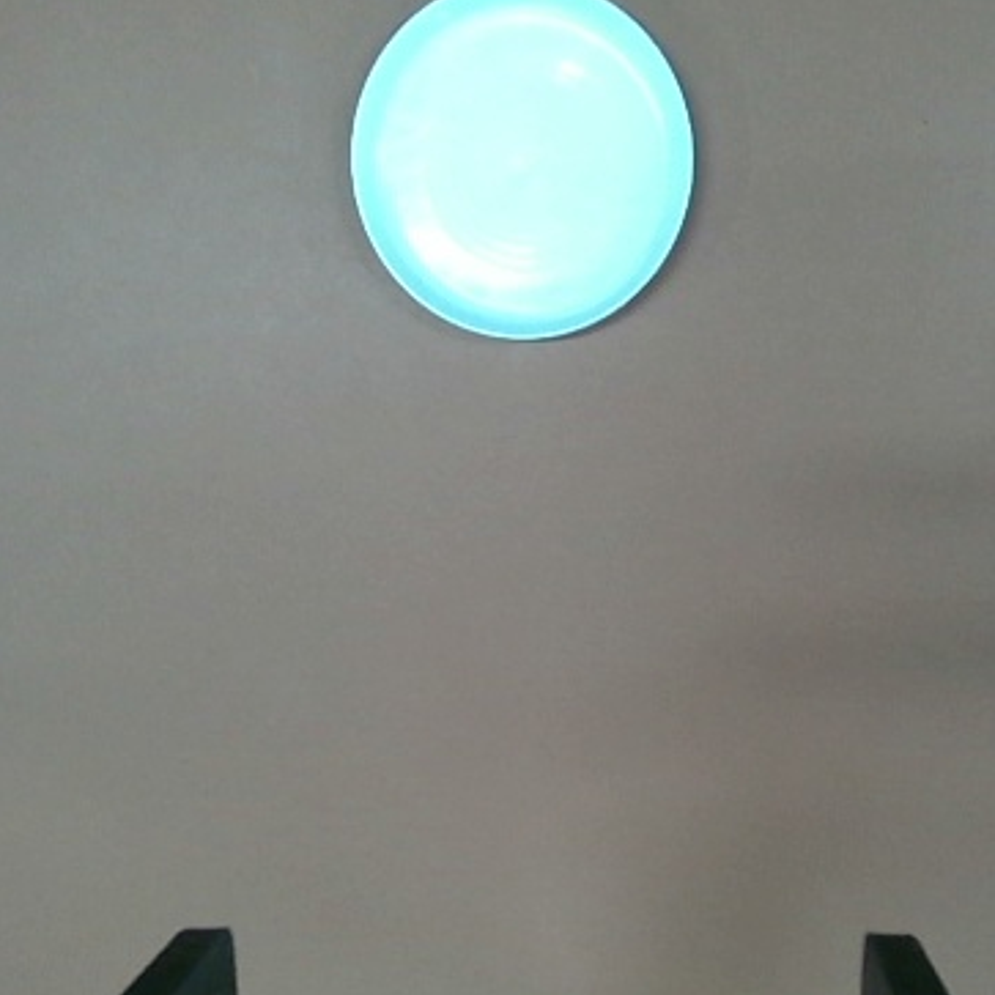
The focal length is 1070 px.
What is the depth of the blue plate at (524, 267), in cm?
58.0
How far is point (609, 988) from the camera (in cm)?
70.1
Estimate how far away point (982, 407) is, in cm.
61.0
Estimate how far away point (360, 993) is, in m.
0.707
